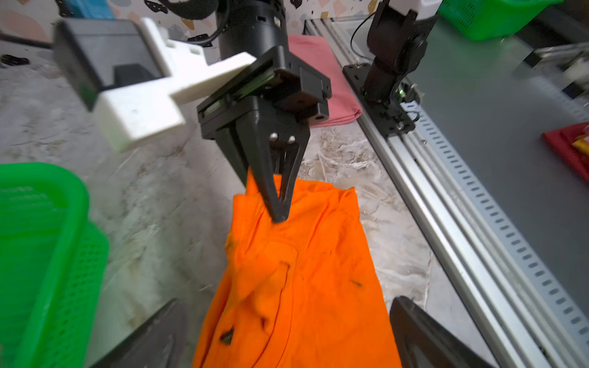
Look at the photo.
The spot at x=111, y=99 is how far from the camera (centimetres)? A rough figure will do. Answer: ~8 centimetres
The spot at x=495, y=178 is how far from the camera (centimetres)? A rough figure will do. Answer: ~36 centimetres
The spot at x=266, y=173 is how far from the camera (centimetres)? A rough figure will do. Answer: ~15 centimetres
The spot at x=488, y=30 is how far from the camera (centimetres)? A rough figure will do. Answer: ~56 centimetres
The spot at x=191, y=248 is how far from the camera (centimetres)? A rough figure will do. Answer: ~27 centimetres
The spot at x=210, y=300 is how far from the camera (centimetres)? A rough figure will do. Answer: ~24 centimetres
